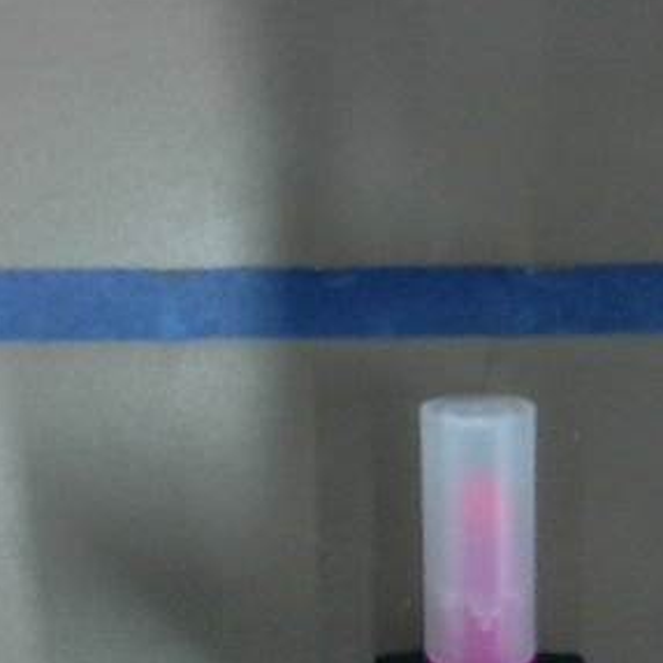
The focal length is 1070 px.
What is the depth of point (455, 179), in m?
0.149
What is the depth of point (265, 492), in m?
0.156
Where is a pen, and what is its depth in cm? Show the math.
Location: (474, 436)
Opposite edges: (425, 643), (534, 643)
Apparent size = 534 − 425 = 109 px
True size ≈ 1.5 cm
Distance from the camera = focal length × true size / apparent size = 1070 × 1.5 / 109 = 14.7 cm
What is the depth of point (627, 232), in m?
0.151
